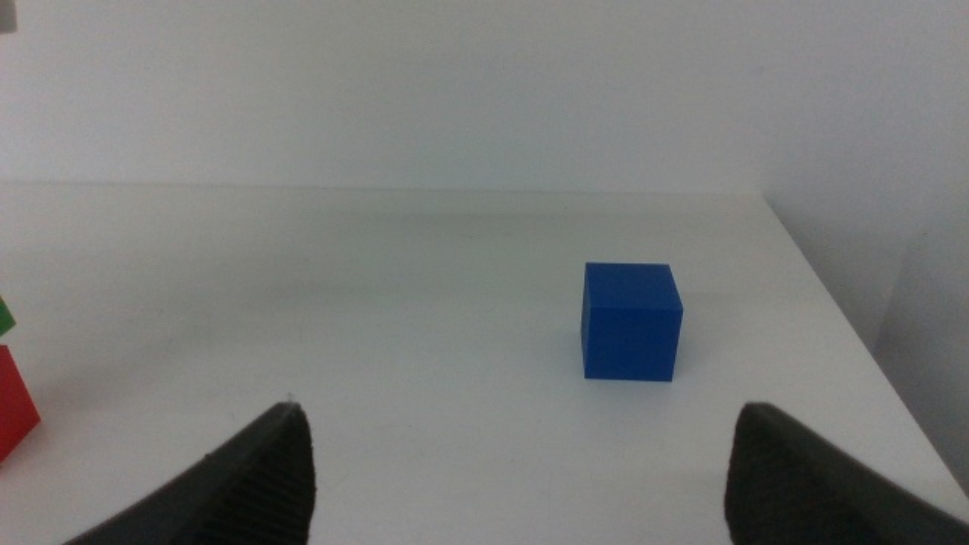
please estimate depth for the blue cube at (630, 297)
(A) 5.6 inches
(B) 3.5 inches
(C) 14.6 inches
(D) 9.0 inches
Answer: (C) 14.6 inches
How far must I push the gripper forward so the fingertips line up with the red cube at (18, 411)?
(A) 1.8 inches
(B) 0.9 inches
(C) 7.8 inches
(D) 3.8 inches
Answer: (C) 7.8 inches
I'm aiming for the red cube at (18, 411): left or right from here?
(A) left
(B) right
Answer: (A) left
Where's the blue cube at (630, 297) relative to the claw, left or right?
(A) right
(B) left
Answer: (A) right
